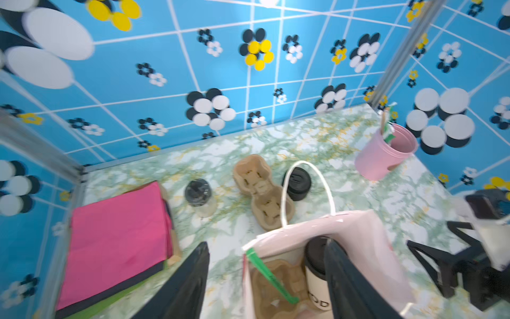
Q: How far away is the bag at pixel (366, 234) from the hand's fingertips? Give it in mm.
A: 281 mm
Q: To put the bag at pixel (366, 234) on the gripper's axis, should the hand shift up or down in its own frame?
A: down
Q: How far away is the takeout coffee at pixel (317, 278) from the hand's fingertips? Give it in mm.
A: 319 mm
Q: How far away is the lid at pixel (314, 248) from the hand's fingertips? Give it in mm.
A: 321 mm
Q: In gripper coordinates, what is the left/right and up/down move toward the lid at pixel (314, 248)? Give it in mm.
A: right by 102 mm, down by 248 mm
